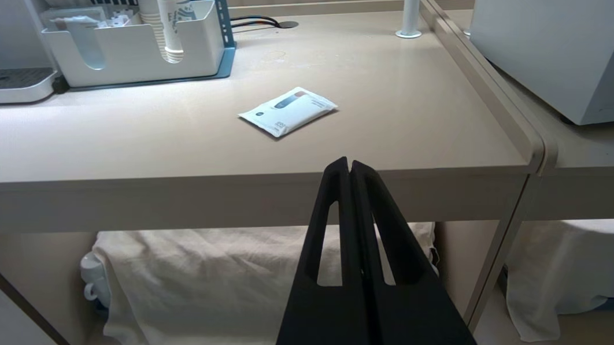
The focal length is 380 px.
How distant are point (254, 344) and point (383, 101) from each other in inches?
22.37

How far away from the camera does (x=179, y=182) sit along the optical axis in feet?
1.595

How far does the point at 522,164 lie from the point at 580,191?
9.8 centimetres

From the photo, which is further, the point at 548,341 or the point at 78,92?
the point at 548,341

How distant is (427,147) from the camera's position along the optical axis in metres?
0.497

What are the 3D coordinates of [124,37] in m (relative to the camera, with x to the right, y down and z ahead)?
(-0.311, -0.229, 0.666)

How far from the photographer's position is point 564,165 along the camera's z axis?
1.497ft

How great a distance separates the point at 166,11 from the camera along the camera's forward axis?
0.653 m

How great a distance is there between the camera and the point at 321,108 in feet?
1.901

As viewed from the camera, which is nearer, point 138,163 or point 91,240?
point 138,163

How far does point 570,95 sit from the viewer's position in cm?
50.0

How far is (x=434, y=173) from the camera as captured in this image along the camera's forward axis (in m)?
0.466

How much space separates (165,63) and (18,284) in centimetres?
46.6

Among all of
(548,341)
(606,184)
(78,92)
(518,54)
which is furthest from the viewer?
(548,341)

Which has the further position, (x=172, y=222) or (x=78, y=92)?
(x=78, y=92)

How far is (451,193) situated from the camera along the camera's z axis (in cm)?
48.5

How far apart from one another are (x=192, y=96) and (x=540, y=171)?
0.536 metres

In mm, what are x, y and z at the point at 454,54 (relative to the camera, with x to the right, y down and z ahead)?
(277, -221, 718)

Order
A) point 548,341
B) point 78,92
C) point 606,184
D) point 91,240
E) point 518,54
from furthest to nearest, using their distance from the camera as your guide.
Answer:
point 91,240
point 548,341
point 78,92
point 518,54
point 606,184

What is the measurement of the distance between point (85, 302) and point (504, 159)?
87.2 centimetres

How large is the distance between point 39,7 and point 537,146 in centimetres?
80.5

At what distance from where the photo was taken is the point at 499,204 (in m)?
0.505

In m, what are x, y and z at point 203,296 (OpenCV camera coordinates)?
(-0.221, 0.266, 0.810)
